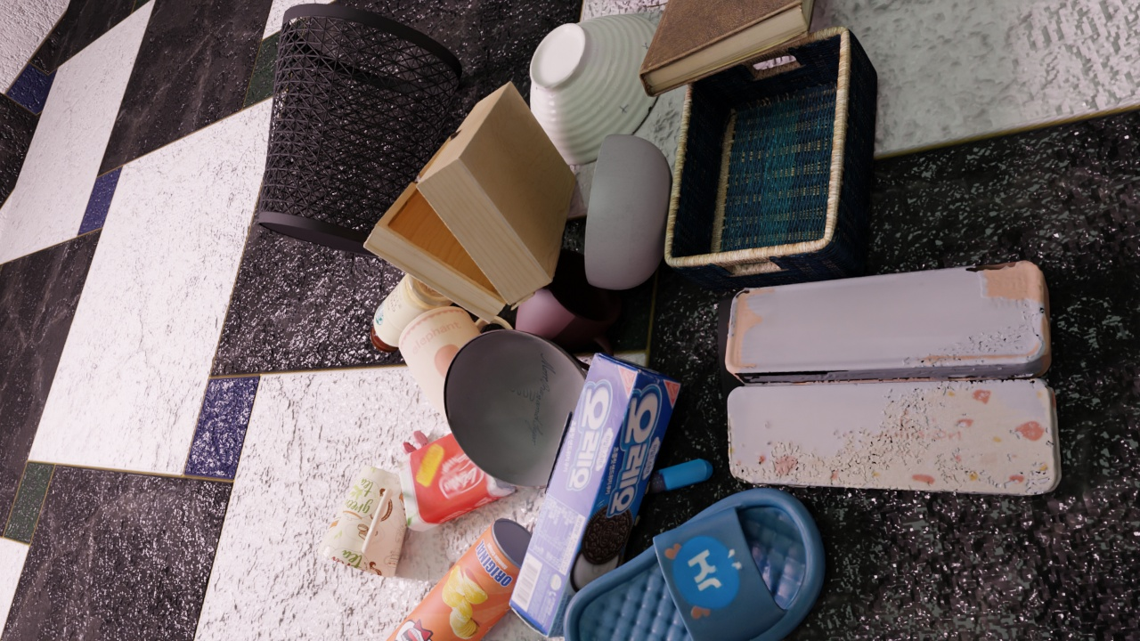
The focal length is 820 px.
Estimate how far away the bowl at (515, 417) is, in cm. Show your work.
Endpoints: (538, 336), (487, 474)
Actual size ≈ 13.4 cm
Size in pixels = sqrt((538 - 487)^2 + (474 - 336)^2) = 147 px
Depth = focal length * actual size / size in pixels = 820 * 13.4 / 147 = 74.7 cm
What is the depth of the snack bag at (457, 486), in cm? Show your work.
Endpoints: (401, 488), (516, 488)
Actual size ≈ 11.2 cm
Size in pixels = 516 - 401 = 115 px
Depth = focal length * actual size / size in pixels = 820 * 11.2 / 115 = 79.9 cm
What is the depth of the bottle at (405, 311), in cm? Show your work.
Endpoints: (429, 287), (378, 349)
Actual size ≈ 8.7 cm
Size in pixels = sqrt((429 - 378)^2 + (349 - 287)^2) = 80 px
Depth = focal length * actual size / size in pixels = 820 * 8.7 / 80 = 89.2 cm
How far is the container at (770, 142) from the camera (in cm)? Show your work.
Endpoints: (813, 33), (813, 280)
Actual size ≈ 20.1 cm
Size in pixels = 280 - 33 = 247 px
Depth = focal length * actual size / size in pixels = 820 * 20.1 / 247 = 66.7 cm
